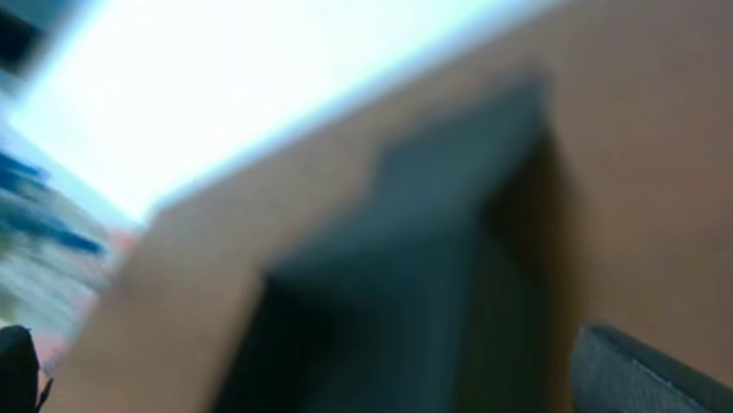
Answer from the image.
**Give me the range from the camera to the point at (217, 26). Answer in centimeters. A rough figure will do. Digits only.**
78

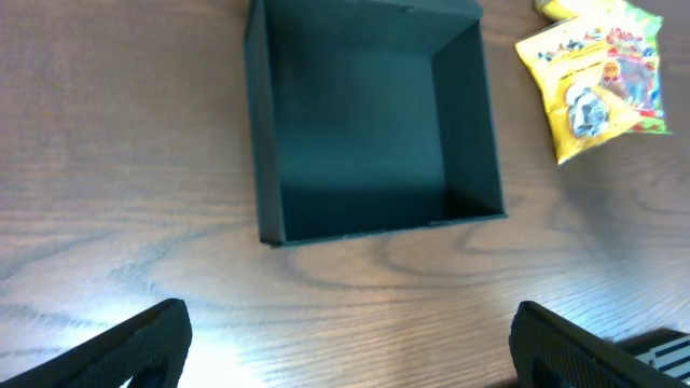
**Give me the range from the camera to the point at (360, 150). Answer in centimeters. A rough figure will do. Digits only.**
34

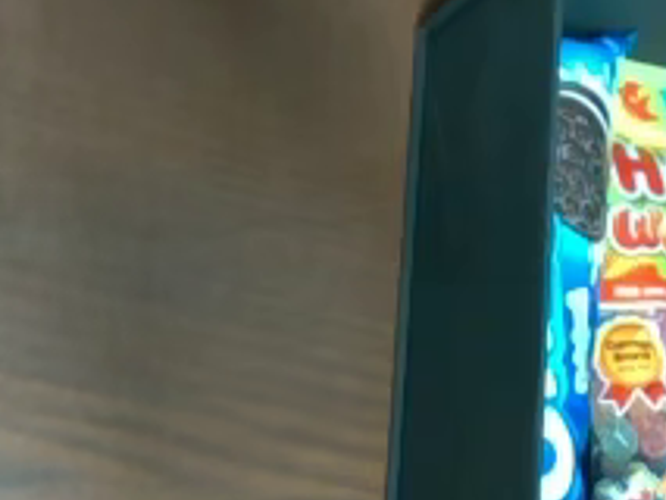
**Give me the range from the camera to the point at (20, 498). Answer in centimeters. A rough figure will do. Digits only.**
28

